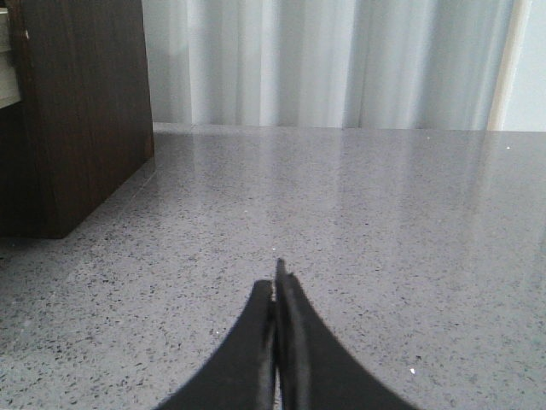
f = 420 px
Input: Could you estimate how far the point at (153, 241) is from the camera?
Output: ~35.3 centimetres.
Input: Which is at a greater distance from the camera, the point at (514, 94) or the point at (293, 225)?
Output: The point at (514, 94).
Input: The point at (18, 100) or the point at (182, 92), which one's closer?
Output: The point at (18, 100).
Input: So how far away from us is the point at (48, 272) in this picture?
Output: ~30.7 centimetres.
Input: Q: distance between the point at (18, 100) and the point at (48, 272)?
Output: ~12.7 centimetres.
